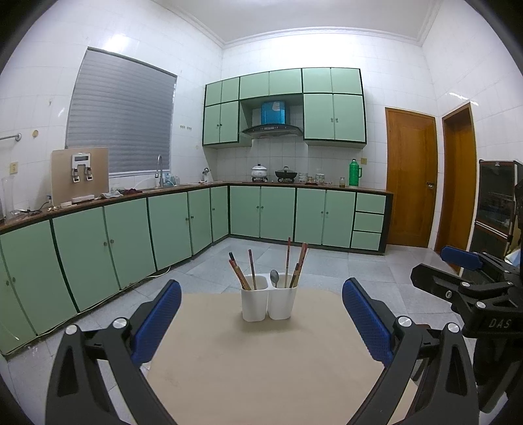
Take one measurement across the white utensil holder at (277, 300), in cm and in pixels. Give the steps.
Actual size ≈ 14.2 cm
Edges: (241, 298), (295, 295)
Size in the image = sqrt((295 - 241)^2 + (298 - 295)^2) = 54 px
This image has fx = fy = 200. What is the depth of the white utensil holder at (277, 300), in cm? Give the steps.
Distance = focal length * actual size / size in the image = 200 * 14.2 / 54 = 52.6 cm
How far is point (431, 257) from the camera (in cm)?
196.1
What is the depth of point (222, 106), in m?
2.585
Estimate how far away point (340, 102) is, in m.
2.012
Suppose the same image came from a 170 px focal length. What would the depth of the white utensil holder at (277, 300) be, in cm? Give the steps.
Distance = focal length * actual size / size in the image = 170 * 14.2 / 54 = 44.7 cm
